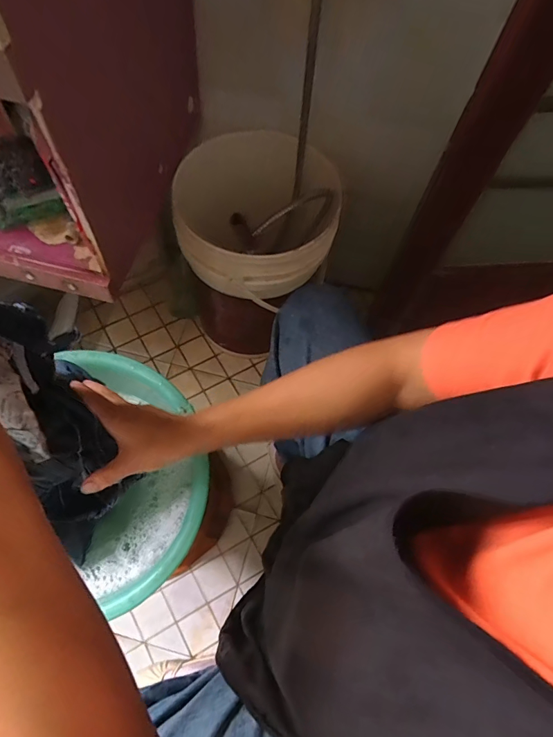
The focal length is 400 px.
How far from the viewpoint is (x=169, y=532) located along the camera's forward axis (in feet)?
1.707

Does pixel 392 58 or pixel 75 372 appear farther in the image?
pixel 392 58

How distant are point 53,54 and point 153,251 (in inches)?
15.90

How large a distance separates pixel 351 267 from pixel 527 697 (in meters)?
1.028

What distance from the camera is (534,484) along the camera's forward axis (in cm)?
19.0

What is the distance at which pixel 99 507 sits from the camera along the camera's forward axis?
1.516ft

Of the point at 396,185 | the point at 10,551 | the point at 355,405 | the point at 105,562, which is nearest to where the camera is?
the point at 10,551

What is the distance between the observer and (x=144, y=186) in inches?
36.85

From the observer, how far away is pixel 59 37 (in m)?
0.706

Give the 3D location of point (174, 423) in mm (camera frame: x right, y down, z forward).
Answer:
(-102, 58, 371)

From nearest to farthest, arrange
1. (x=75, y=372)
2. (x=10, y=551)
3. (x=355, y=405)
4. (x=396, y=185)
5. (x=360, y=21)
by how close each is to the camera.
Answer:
1. (x=10, y=551)
2. (x=355, y=405)
3. (x=75, y=372)
4. (x=360, y=21)
5. (x=396, y=185)

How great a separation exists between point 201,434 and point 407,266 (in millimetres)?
638

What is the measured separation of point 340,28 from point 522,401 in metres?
0.829

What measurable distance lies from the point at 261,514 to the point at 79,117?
87.9 centimetres

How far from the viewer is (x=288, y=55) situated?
0.692m

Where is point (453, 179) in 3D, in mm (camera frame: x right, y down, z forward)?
(247, -259, 654)

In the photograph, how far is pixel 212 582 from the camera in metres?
0.761

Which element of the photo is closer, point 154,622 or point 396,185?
point 154,622

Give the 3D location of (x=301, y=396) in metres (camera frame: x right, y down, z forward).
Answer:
(0.018, 0.031, 0.364)

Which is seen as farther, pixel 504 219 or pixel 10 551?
pixel 504 219

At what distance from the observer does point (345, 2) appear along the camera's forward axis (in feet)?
2.471

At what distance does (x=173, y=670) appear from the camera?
63.7 centimetres

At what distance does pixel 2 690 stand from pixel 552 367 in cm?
30.5
